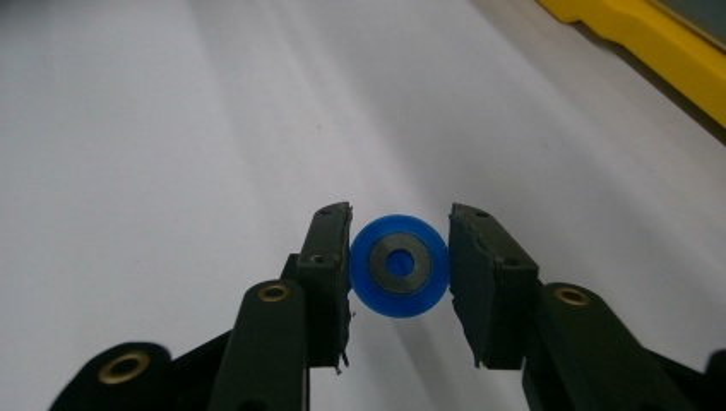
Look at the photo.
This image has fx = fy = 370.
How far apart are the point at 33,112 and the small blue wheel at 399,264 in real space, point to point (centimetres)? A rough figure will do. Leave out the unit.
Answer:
24
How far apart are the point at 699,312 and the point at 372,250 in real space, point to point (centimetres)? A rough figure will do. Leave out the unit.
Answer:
12
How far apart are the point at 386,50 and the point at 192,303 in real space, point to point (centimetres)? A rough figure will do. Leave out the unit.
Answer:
16
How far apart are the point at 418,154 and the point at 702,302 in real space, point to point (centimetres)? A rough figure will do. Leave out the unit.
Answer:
12
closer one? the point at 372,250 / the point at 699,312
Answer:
point at 372,250
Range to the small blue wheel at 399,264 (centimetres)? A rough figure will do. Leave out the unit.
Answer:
9
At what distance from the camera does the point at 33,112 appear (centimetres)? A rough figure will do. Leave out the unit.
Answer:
21
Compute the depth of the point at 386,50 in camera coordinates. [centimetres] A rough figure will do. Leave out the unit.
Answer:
20
